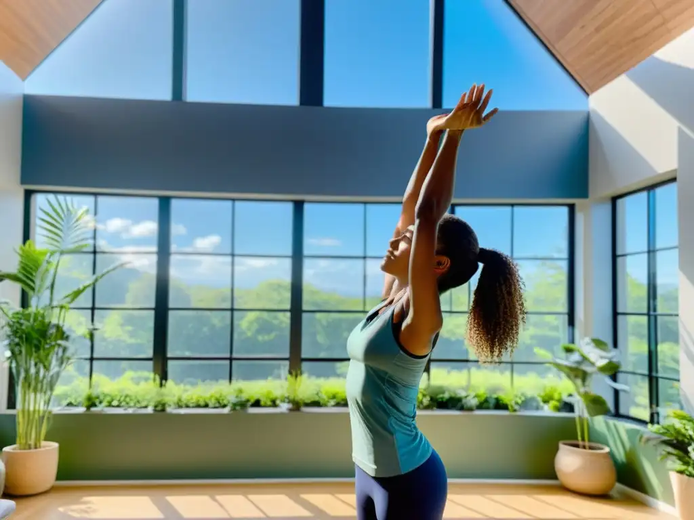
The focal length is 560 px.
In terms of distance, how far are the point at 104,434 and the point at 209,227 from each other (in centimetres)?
180

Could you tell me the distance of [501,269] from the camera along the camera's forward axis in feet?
4.15

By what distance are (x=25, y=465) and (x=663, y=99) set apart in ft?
16.4

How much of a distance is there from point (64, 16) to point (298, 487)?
3988 mm

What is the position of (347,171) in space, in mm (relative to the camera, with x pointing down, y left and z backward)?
(-719, -3, -4582)

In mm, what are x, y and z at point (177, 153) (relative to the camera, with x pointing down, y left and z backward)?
(-851, 1353, -4488)

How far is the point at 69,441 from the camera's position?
4230 mm

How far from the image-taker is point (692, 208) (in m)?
3.56

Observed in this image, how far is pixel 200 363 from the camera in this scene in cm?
466

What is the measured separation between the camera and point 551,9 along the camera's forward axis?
4.29 meters

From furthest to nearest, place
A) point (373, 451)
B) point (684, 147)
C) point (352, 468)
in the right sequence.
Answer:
point (352, 468) → point (684, 147) → point (373, 451)

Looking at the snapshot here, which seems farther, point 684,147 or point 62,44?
point 62,44

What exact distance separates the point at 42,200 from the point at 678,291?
4.91 m

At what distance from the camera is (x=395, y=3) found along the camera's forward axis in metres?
4.93

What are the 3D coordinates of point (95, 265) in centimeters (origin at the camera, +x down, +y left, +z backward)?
(4, 206, -463)

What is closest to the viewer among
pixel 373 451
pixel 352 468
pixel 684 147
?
pixel 373 451

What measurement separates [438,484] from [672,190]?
11.7 feet

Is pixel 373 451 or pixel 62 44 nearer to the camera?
pixel 373 451

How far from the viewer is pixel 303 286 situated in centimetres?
479

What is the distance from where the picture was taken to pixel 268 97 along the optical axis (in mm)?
4867

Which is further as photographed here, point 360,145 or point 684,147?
point 360,145

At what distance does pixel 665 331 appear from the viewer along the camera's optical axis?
3941mm

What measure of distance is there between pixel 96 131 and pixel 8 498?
2.74m
